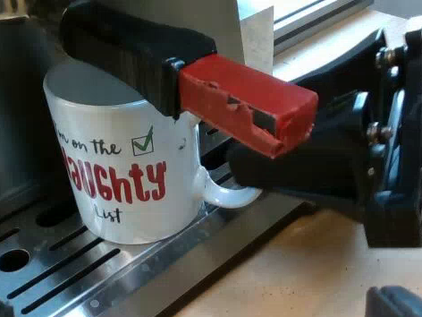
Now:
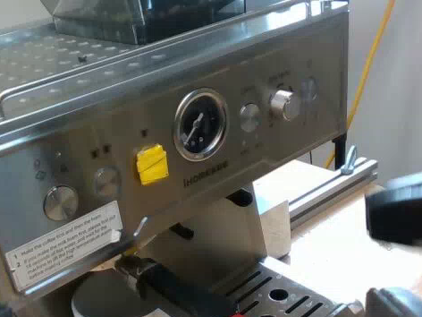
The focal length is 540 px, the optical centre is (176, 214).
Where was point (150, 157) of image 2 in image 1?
out of view
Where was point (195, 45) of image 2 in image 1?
out of view
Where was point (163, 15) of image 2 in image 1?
out of view
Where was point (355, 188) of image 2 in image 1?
[349, 12]
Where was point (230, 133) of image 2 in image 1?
out of view
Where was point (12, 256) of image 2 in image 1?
out of view
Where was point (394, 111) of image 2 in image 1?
out of view
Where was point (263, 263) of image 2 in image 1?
hidden
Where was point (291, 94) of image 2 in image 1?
out of view
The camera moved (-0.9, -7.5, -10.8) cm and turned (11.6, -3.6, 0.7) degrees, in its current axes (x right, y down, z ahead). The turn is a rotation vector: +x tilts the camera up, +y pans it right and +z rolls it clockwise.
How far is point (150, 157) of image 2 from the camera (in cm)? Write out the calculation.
Same point in image 1: out of view, so can't triangulate
Depth by eye: about 31.4 cm
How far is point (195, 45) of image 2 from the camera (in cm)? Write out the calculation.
Same point in image 1: out of view, so can't triangulate
Depth by eye: about 33.4 cm
